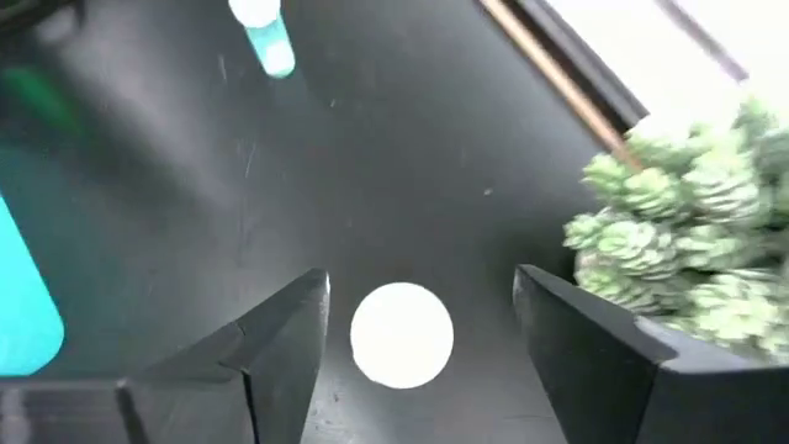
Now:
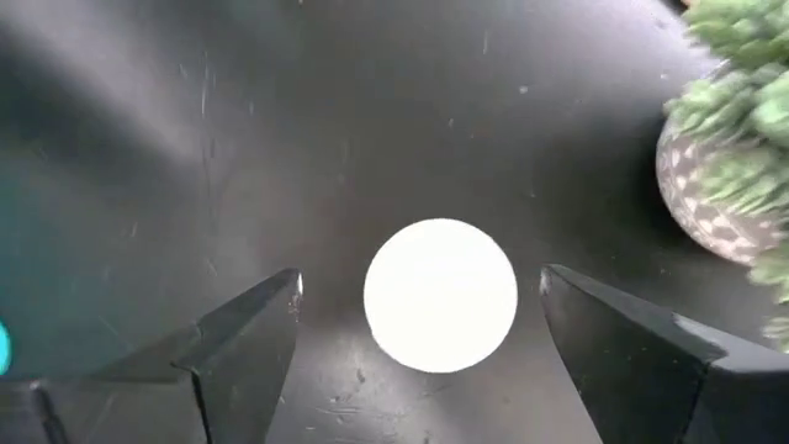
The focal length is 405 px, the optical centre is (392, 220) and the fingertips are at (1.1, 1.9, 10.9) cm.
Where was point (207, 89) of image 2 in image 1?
[251, 159]
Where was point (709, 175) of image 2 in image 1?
[588, 275]
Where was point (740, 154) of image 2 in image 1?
[600, 266]
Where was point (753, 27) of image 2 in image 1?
[618, 187]
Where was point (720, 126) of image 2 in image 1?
[591, 247]
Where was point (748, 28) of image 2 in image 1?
[615, 187]
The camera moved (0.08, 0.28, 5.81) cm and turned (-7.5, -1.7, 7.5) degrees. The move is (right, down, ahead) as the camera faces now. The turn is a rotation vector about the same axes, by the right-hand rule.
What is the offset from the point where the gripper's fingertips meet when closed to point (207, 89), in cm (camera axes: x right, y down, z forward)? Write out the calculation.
Match in image 1: (251, 159)
Lens distortion: small
With the camera's turn undone = (251, 159) rotated by (7.5, 1.7, -7.5) degrees = (251, 123)
Disparity in x = 251 - 207 = 44 px
Pixels from centre = 251 - 392 = -141 px
Depth = (focal length * move right - pixels from centre * move ahead) / disparity = (405 * 0.08 - (-141) * 5.81) / 44 = (32.4 - (-819.21)) / 44 = 851.61 / 44 = 19.4 cm
Right of the camera = (x - centre x) * depth / focal length = (207 - 392) * 19.4 / 405 = -8.9 cm
Down from the camera = (y - centre y) * depth / focal length = (89 - 220) * 19.4 / 405 = -6.3 cm
From the fingertips = (right, down, depth) - fingertips = (-8.9, -6.3, 19.4) - (1.1, 1.9, 10.9) = (-10.0, -8.2, 8.5) cm
Between the fingers? no
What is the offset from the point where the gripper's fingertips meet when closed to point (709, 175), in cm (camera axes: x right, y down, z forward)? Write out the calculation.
Match in image 1: (588, 275)
Lens distortion: small
With the camera's turn undone = (588, 275) rotated by (7.5, 1.7, -7.5) degrees = (604, 195)
Disparity in x = 604 - 709 = -105 px
Pixels from centre = 604 - 392 = 212 px
Depth = (focal length * move right - pixels from centre * move ahead) / disparity = (405 * 0.08 - 212 * 5.81) / (-105) = (32.4 - 1231.72) / (-105) = -1199.32 / (-105) = 11.4 cm
Right of the camera: about 9.1 cm
Down from the camera: about -1.3 cm
From the fingertips = (right, down, depth) - fingertips = (9.1, -1.3, 11.4) - (1.1, 1.9, 10.9) = (8.0, -3.2, 0.5) cm
Between the fingers? no
